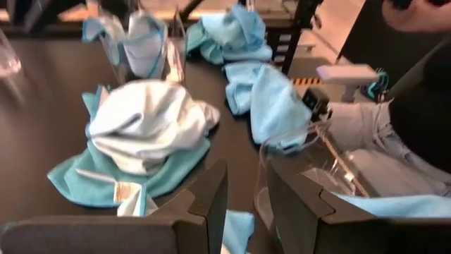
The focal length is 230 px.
toward the blue towel seen at (261, 91), the camera-relative depth direction for the turquoise microfiber towel seen at (421, 205): farther
With the camera unmoved, the horizontal direction the turquoise microfiber towel seen at (421, 205) must move in to be centred is left.
To reach the blue towel seen at (261, 91), the turquoise microfiber towel seen at (421, 205) would have to move horizontally in the image, toward the left.
In this shot, the vertical image direction of the turquoise microfiber towel seen at (421, 205) with respect to the blue towel seen at (261, 91) is down.
